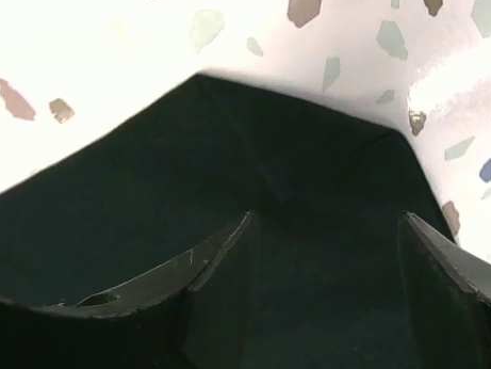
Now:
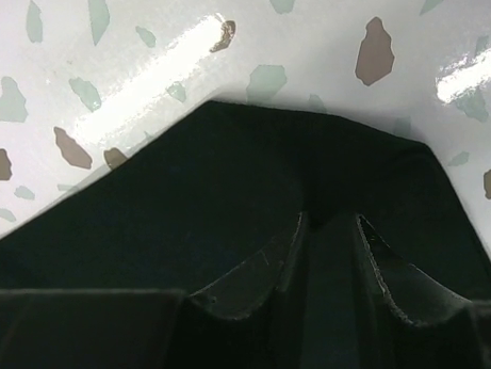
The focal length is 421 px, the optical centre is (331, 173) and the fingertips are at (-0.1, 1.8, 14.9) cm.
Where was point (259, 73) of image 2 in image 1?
[199, 17]
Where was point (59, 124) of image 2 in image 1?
[2, 75]
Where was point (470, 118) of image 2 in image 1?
[392, 57]
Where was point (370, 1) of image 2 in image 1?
out of view
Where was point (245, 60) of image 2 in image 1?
[185, 5]
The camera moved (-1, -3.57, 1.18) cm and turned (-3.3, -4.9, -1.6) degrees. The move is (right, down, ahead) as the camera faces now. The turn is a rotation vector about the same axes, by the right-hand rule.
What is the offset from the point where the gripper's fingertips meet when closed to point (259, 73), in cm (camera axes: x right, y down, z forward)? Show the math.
Same point in image 1: (199, 17)
Lens distortion: small
Without the rotation = (199, 17) rotated by (3.3, 4.9, 1.6) degrees = (240, -10)
Shift in y = -10 − 73 = -83 px
Pixels from centre = -10 − 173 = -183 px
Depth = (focal length × move down − pixels from centre × move ahead) / shift = (421 × (-3.57) − (-183) × 1.18) / (-83) = (-1502.97 − (-215.94)) / (-83) = -1287.03 / (-83) = 15.5 cm
Right of the camera = (x − centre x) × depth / focal length = (259 − 331) × 15.5 / 421 = -2.7 cm
Down from the camera = (y − centre y) × depth / focal length = (73 − 173) × 15.5 / 421 = -3.7 cm
From the fingertips = (right, down, depth) − fingertips = (-2.7, -3.7, 15.5) − (-0.1, 1.8, 14.9) = (-2.6, -5.5, 0.6) cm
Between the fingers? no
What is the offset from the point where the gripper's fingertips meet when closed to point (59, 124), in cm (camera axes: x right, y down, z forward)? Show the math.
Same point in image 1: (2, 75)
Lens distortion: small
Without the rotation = (2, 75) rotated by (3.3, 4.9, 1.6) degrees = (55, 47)
Shift in y = 47 − 124 = -77 px
Pixels from centre = 47 − 173 = -126 px
Depth = (focal length × move down − pixels from centre × move ahead) / shift = (421 × (-3.57) − (-126) × 1.18) / (-77) = (-1502.97 − (-148.68)) / (-77) = -1354.29 / (-77) = 17.6 cm
Right of the camera ≈ -11.6 cm
Down from the camera ≈ -2.1 cm
From the fingertips = (right, down, depth) − fingertips = (-11.6, -2.1, 17.6) − (-0.1, 1.8, 14.9) = (-11.5, -3.9, 2.7) cm
Between the fingers? no
